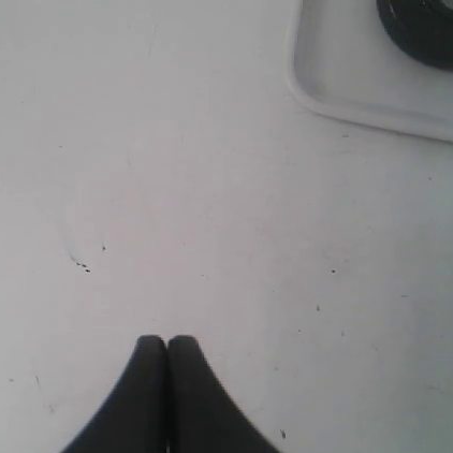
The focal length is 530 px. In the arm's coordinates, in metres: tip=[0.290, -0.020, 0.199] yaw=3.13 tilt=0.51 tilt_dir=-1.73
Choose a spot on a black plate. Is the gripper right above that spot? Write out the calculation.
Black plate: pixel (446, 32)
Where the gripper would land: (134, 336)
Offset right in the picture ≈ 0.191 m
Offset up in the picture ≈ 0.188 m
Picture right, in the arm's axes = (cos(yaw), sin(yaw)) = (cos(3.13), sin(3.13)) = (-1.000, 0.012)
Picture up, in the arm's axes = (-sin(yaw), cos(yaw)) = (-0.012, -1.000)
Move = offset right × picture right + offset up × picture up = 0.191 × (-1.000, 0.012) + 0.188 × (-0.012, -1.000) = (-0.193, -0.186) m
Goal = tip + move = (0.290, -0.020) + (-0.193, -0.186) = (0.097, -0.206) m
Distance to move = √((-0.193)² + (-0.186)²) = 0.268 m
Lined up (within 0.02 m)? 0.268 ≥ 0.02, so no
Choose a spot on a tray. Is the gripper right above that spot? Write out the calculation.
Tray: pixel (354, 91)
Where the gripper would land: (134, 336)
Offset right in the picture ≈ 0.139 m
Offset up in the picture ≈ 0.155 m
Picture right, in the arm's axes = (cos(yaw), sin(yaw)) = (cos(3.13), sin(3.13)) = (-1.000, 0.012)
Picture up, in the arm's axes = (-sin(yaw), cos(yaw)) = (-0.012, -1.000)
Move = offset right × picture right + offset up × picture up = 0.139 × (-1.000, 0.012) + 0.155 × (-0.012, -1.000) = (-0.141, -0.153) m
Goal = tip + move = (0.290, -0.020) + (-0.141, -0.153) = (0.149, -0.173) m
Distance to move = √((-0.141)² + (-0.153)²) = 0.208 m
Lined up (within 0.02 m)? 0.208 ≥ 0.02, so no
